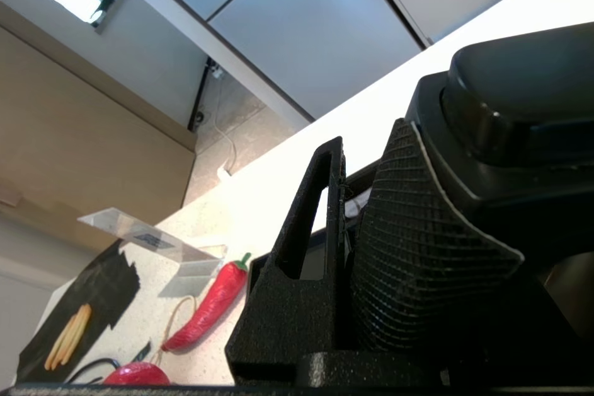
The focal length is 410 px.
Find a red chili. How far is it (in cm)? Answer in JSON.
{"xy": [232, 277], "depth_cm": 48.7}
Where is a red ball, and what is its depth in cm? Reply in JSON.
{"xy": [139, 372], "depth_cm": 44.1}
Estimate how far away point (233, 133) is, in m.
2.952
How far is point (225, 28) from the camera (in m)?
1.624
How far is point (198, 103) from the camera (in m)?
3.704
